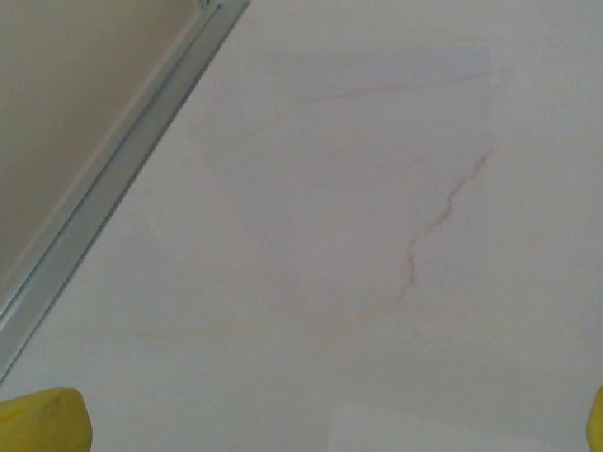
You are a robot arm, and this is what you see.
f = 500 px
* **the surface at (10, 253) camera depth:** 36 centimetres
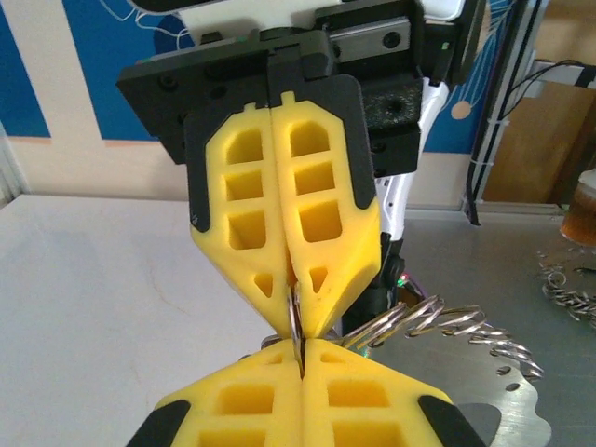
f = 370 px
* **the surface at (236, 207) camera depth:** 10 centimetres
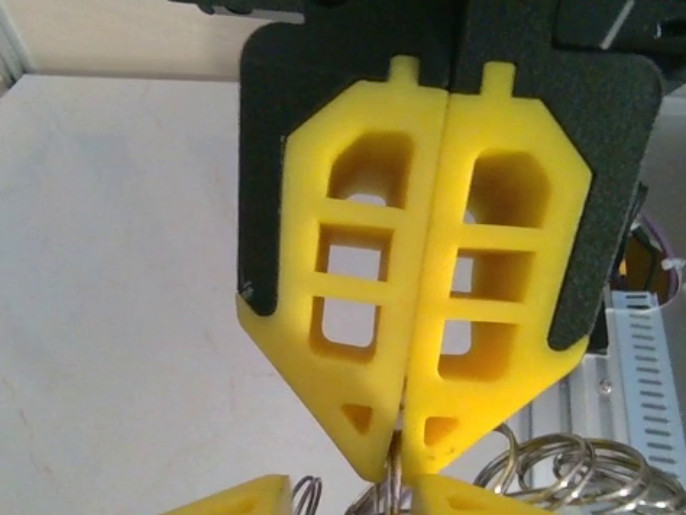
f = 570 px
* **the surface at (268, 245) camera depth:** 8 centimetres
